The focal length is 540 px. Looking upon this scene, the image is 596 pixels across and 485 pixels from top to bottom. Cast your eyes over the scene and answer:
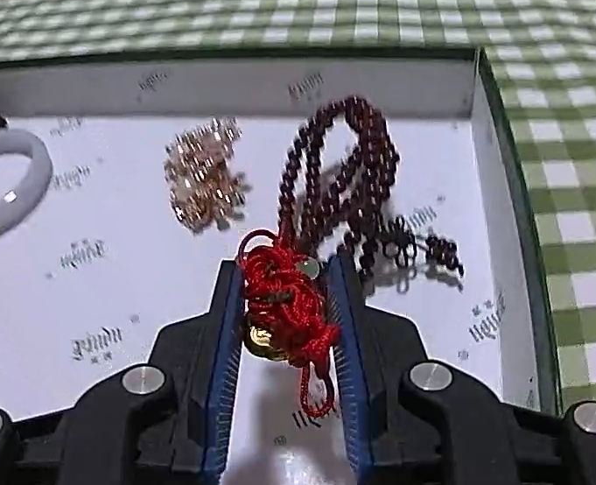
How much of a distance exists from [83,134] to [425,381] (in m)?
0.22

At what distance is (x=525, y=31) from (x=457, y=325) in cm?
23.0

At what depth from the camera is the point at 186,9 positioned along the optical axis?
0.37 meters

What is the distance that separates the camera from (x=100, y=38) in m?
0.35

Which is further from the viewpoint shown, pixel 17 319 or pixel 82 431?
pixel 17 319

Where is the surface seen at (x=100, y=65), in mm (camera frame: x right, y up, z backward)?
(-96, 83, -236)

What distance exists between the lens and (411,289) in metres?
0.17

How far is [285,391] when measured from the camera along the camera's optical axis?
0.513 feet

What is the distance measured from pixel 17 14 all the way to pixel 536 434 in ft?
1.66

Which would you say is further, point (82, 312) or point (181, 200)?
point (181, 200)

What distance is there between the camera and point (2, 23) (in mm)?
402

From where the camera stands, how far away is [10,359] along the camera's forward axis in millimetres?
168

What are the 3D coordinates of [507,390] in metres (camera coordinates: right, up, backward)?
(0.060, -0.045, -0.144)

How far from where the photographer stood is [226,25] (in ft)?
1.11

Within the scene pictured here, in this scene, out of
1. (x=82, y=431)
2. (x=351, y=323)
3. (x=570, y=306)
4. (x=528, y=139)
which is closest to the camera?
(x=82, y=431)

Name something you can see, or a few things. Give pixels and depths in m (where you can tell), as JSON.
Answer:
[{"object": "shallow white tray", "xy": [490, 100], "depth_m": 0.191}, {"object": "red cord charm", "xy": [284, 301]}, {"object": "dark red bead bracelet", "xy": [339, 159]}]

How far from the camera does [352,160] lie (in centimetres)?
16.9

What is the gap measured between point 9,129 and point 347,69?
0.17 metres
